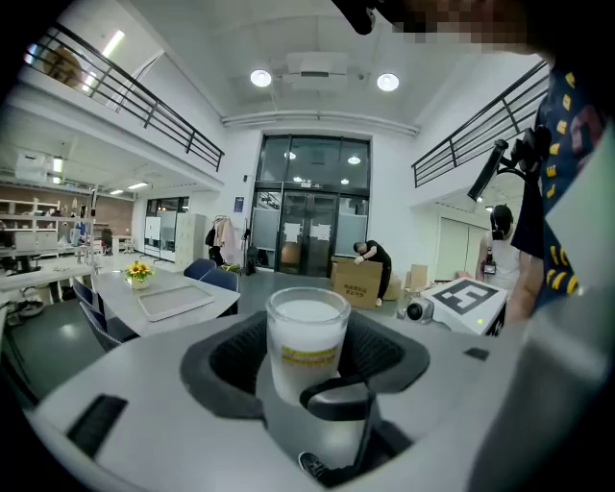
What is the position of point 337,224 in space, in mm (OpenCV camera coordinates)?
(902, -556, 4160)

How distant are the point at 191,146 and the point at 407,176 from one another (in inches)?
241.45

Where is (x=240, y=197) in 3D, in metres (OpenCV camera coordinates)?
(-1.978, -1.376, 4.018)

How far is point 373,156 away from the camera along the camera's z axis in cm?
374.1

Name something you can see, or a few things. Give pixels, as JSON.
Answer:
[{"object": "yellow label", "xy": [307, 356]}]

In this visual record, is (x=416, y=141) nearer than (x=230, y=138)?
Yes

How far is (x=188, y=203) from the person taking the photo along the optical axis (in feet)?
13.627

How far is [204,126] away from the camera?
295.1cm

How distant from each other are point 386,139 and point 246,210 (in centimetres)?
486.8

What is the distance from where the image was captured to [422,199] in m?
3.150

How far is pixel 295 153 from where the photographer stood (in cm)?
424.8

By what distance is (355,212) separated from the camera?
13.617ft

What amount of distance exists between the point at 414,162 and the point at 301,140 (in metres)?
3.632

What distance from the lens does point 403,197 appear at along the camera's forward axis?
3699mm

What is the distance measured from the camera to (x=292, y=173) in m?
4.251

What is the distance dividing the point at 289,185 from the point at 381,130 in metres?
3.514
